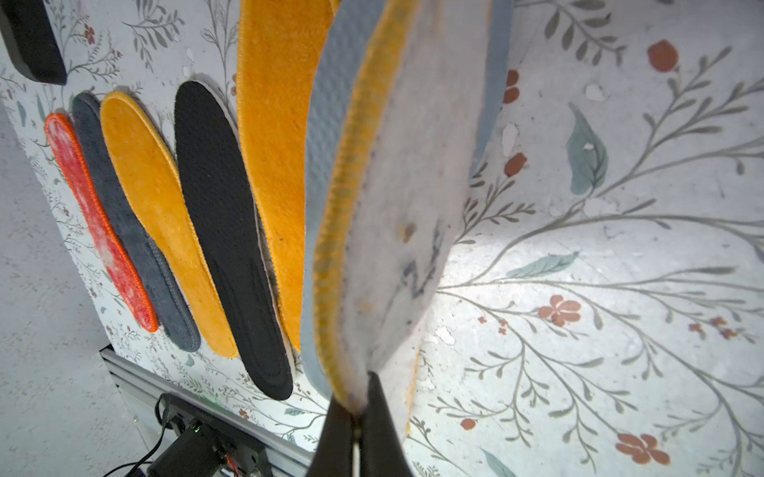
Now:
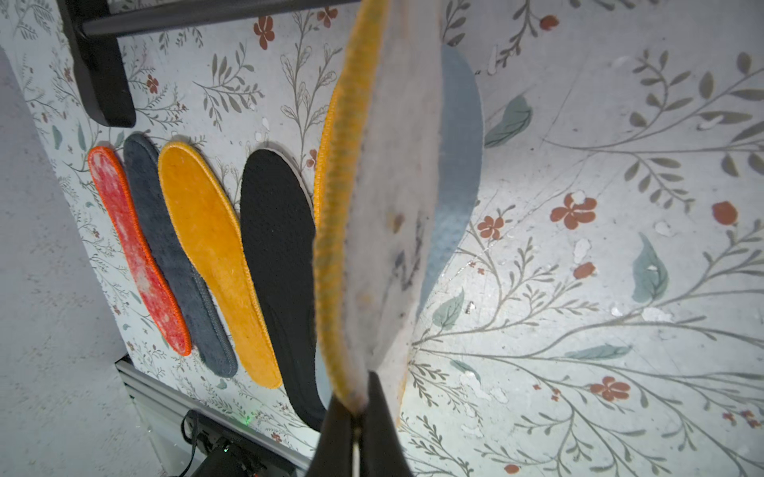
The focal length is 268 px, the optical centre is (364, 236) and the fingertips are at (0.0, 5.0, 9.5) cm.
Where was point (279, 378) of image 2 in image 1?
[234, 344]
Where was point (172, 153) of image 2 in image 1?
[111, 105]
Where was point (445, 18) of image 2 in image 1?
out of view
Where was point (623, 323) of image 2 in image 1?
[564, 224]
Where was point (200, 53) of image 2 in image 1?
out of view
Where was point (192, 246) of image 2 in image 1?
[140, 205]
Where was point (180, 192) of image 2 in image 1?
[122, 146]
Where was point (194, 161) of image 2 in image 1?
[132, 111]
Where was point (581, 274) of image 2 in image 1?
[513, 170]
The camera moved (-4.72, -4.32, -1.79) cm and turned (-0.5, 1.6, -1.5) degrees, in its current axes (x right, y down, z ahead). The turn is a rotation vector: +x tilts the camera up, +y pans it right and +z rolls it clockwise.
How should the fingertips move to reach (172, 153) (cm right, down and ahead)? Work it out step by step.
In image 1: (111, 105)
Lens distortion: small
With the camera's turn undone = (111, 105) rotated by (0.5, -1.6, 1.5) degrees = (99, 92)
Disparity in x = 99 - 172 = -73 px
Pixels from centre = 99 - 364 = -265 px
Depth = (focal length × move right - pixels from centre × move ahead) / disparity = (268 × (-4.72) - (-265) × (-1.79)) / (-73) = (-1264.96 - 474.35) / (-73) = -1739.31 / (-73) = 23.8 cm
Right of the camera ≈ -17.1 cm
Down from the camera ≈ -6.9 cm
From the fingertips = (right, down, depth) - fingertips = (-17.1, -6.9, 23.8) - (0.0, 5.0, 9.5) = (-17.1, -11.9, 14.3) cm
If I closed now, would that point be between the fingertips? no
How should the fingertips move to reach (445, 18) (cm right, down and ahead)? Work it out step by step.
In image 1: out of view, so can't triangulate
Estimated depth ≈ 12.5 cm
Right of the camera ≈ 3.8 cm
Down from the camera ≈ -9.6 cm
From the fingertips = (right, down, depth) - fingertips = (3.8, -9.6, 12.5) - (0.0, 5.0, 9.5) = (3.8, -14.6, 3.0) cm
If I closed now, would that point be between the fingertips? no
